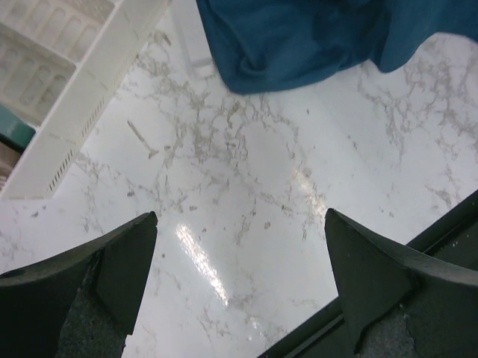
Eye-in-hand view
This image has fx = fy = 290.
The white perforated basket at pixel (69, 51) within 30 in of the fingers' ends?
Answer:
yes
